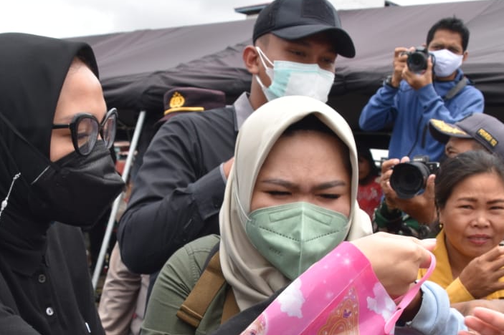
Quick one: depth of the black cap at pixel 303,20?
About 199 centimeters from the camera.
I want the depth gap: how far behind the spot at 26,207 is the man wearing black cap at pixel 214,133?
By about 63 centimeters.
Estimate, in the real 3D scene, the distance from the black cap at pixel 303,20 to the green face mask at pixel 295,235.
I'd say 85 centimeters.
Is the distance from the camera to the spot at 282,71 greater than the distance to the spot at 59,203? Reply YES or NO.
YES
